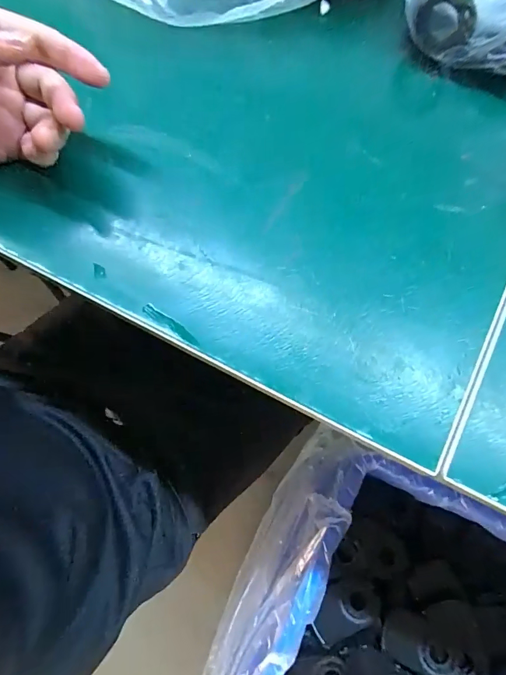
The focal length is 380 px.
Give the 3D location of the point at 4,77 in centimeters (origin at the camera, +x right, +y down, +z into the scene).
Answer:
(-14.6, -15.3, 23.9)

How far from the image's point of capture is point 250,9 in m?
0.29

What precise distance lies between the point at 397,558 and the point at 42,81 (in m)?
0.60

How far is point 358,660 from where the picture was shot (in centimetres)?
44.3

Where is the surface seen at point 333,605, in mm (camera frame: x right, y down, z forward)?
(105, 350, 478)

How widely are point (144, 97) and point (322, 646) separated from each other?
0.66 m

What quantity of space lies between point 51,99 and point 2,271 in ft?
4.56

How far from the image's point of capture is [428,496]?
47.2cm

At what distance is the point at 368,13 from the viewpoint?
0.32 m

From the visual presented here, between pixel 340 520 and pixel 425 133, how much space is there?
1.378ft

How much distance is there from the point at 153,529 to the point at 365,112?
0.48 meters

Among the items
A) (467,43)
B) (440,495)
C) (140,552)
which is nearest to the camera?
(467,43)

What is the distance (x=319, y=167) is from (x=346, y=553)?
1.602 feet

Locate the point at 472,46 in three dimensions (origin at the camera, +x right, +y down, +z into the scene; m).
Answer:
(0.149, -0.196, 0.267)

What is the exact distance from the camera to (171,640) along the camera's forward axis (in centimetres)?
86.7

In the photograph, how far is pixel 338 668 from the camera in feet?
1.46

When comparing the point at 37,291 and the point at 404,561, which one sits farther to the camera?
the point at 37,291

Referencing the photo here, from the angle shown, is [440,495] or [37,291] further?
[37,291]

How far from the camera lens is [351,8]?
1.040 ft

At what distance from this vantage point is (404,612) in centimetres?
46.0

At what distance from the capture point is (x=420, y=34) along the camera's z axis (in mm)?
284

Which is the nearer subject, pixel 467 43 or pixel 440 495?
pixel 467 43

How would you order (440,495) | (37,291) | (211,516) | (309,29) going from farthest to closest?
1. (37,291)
2. (211,516)
3. (440,495)
4. (309,29)
